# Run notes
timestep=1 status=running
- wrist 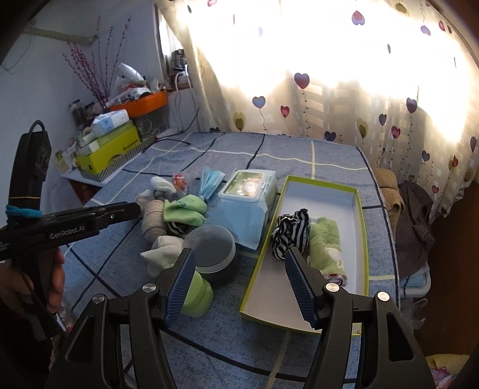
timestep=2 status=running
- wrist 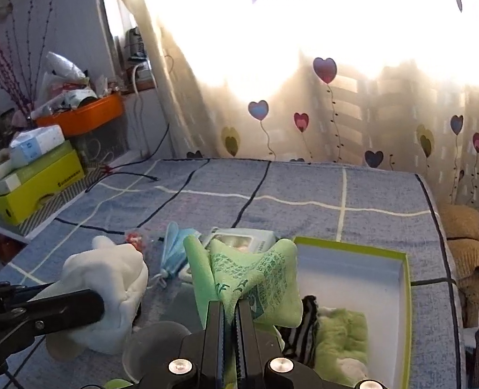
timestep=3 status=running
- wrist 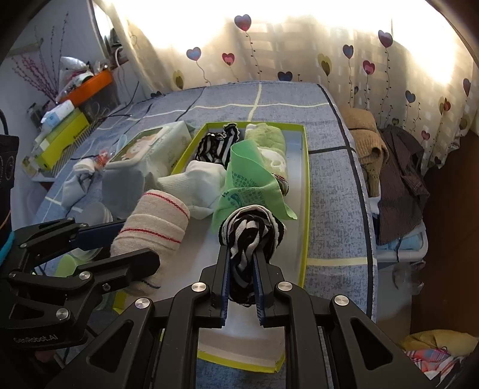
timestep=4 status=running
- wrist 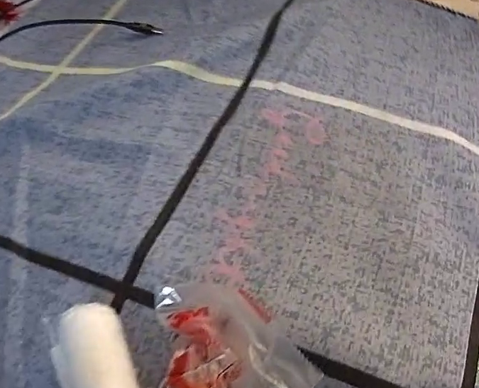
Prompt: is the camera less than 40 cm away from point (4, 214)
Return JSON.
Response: {"estimate": true}

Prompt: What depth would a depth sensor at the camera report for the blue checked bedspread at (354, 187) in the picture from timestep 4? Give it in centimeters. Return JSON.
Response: {"estimate_cm": 22.7}

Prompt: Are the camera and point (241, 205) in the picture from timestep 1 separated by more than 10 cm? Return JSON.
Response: {"estimate": true}

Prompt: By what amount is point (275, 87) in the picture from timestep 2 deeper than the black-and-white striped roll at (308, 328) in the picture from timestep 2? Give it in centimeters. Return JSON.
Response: {"estimate_cm": 39.0}

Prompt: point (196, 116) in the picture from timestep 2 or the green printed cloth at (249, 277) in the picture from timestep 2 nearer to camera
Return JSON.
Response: {"estimate": "green printed cloth at (249, 277) in the picture from timestep 2"}

